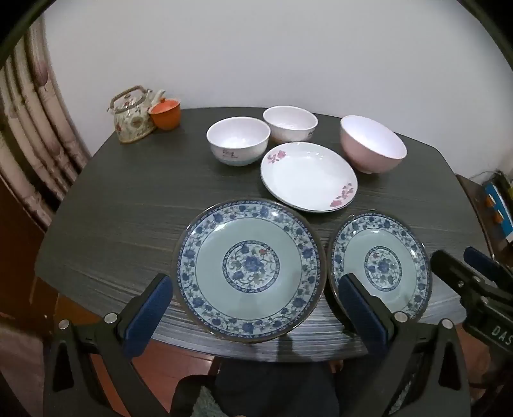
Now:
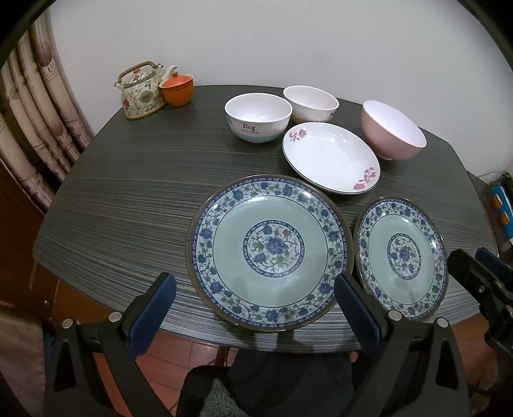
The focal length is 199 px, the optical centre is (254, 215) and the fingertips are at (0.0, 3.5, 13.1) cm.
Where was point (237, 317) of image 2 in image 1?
[216, 328]
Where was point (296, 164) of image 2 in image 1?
[272, 187]
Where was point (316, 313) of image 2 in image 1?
[289, 325]
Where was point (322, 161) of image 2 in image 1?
[300, 181]
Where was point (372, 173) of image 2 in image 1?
[350, 189]
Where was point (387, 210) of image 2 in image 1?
[365, 224]
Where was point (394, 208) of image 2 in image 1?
[372, 221]
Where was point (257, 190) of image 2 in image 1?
[236, 213]
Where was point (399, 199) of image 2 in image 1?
[377, 212]
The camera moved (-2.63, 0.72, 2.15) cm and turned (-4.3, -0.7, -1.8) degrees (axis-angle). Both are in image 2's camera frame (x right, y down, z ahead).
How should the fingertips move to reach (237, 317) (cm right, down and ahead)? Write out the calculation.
Match in image 1: (216, 328)
Lens distortion: too large to triangulate
Estimated depth ≈ 17.9 cm
Right of the camera ≈ -1.7 cm
Down from the camera ≈ 10.2 cm
Offset = (right, down, depth) - fingertips = (-1.7, 10.2, 17.9) - (0.0, 3.5, 13.1) = (-1.7, 6.7, 4.8) cm
Between the fingers? no
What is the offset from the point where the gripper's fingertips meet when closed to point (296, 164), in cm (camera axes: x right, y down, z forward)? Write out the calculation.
Match in image 1: (272, 187)
Lens distortion: small
With the camera's turn undone = (272, 187) rotated by (4.3, 0.7, 1.8) degrees = (276, 172)
Parallax in x = 276 - 296 = -20 px
Pixels from centre = 276 - 254 = 22 px
Depth = (focal length * move right - pixels from centre * move ahead) / parallax = (199 * (-2.63) - 22 * 2.15) / (-20) = (-523.37 - 47.3) / (-20) = -570.67 / (-20) = 28.5 cm
Right of the camera ≈ 6.3 cm
Down from the camera ≈ -7.6 cm
Offset = (right, down, depth) - fingertips = (6.3, -7.6, 28.5) - (0.0, 3.5, 13.1) = (6.3, -11.1, 15.4) cm
Between the fingers? no
